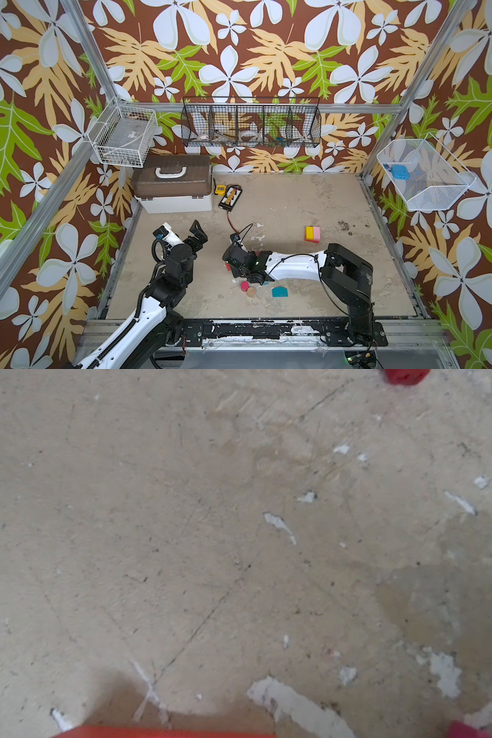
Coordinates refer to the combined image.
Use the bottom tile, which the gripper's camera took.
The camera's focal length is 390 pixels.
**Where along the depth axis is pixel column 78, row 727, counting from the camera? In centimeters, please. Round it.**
About 11 cm

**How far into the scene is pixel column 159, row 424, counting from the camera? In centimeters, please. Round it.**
About 14 cm

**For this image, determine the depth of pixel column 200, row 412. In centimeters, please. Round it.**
About 14 cm

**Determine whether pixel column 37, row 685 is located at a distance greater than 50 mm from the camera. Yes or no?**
Yes

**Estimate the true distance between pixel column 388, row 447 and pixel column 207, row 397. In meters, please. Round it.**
About 0.06 m

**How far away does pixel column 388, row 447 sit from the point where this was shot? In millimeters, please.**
About 134 mm

